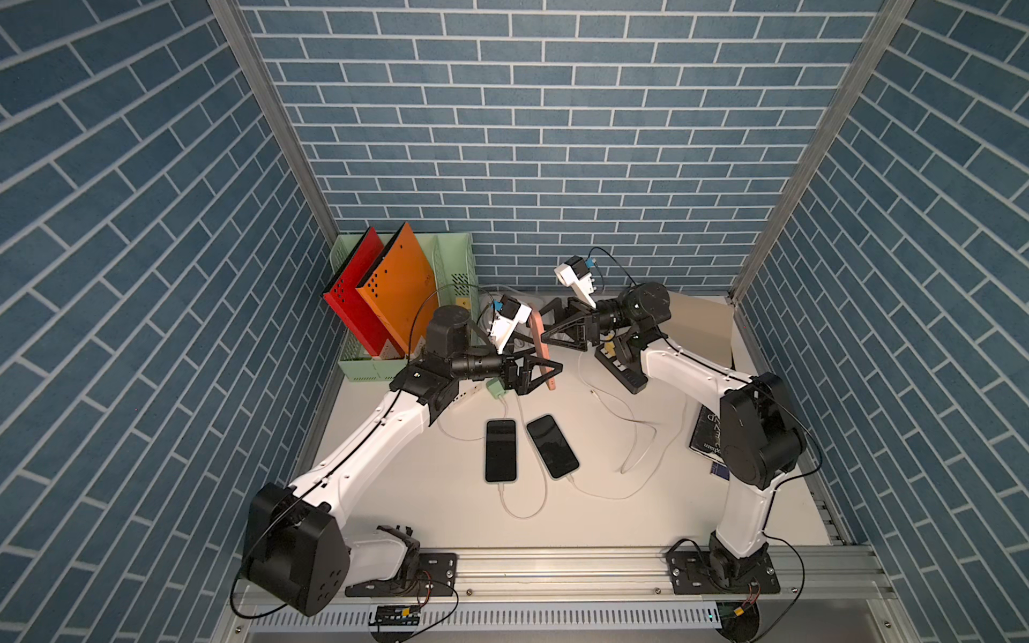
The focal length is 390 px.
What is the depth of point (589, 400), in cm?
99.8
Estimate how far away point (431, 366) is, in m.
0.614
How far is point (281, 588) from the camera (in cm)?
41.3
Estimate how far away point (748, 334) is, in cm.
120.6
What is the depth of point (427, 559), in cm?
76.0
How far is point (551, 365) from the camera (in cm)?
65.2
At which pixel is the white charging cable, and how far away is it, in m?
(632, 449), 0.921 m
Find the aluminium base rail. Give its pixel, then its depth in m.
(375, 572), 0.584 m
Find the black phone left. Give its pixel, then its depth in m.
(500, 434), 0.937 m
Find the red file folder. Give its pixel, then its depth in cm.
(343, 293), 83.6 cm
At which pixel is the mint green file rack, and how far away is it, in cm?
(344, 245), 100.3 cm
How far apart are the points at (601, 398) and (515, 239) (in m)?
0.499
